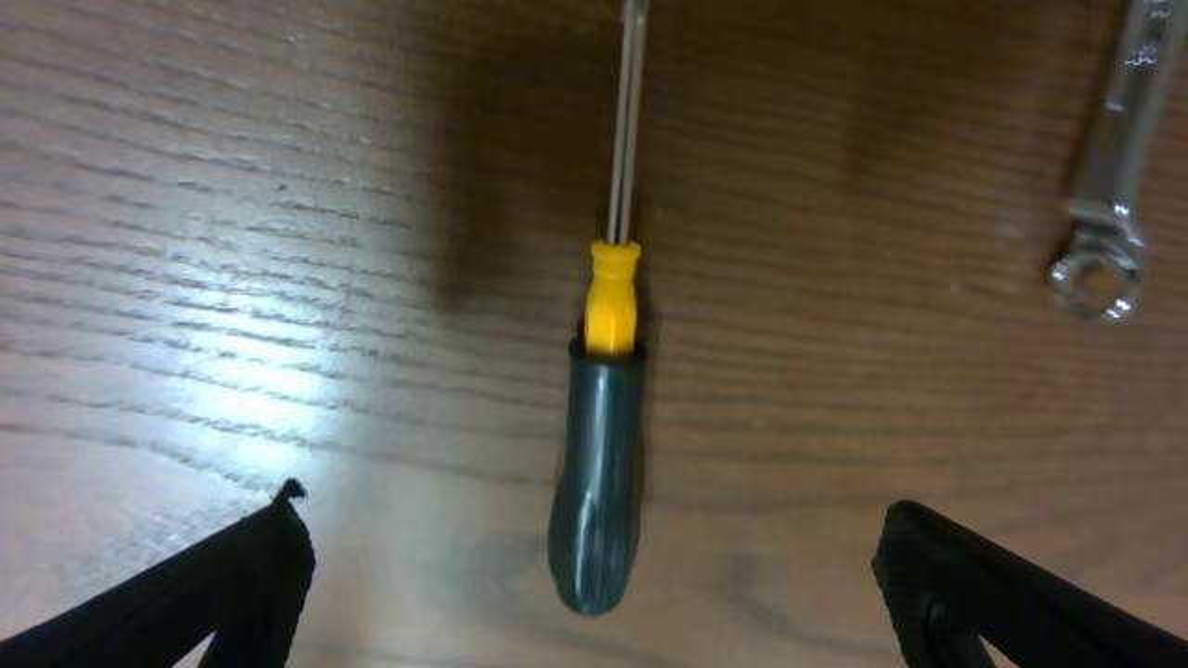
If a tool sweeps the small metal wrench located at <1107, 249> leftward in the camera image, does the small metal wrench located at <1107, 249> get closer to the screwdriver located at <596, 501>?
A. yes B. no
A
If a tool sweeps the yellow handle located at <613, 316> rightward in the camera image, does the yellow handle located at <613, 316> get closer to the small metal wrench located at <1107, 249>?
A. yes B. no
A
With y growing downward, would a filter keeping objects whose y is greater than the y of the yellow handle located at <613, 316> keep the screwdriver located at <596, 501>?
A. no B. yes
B
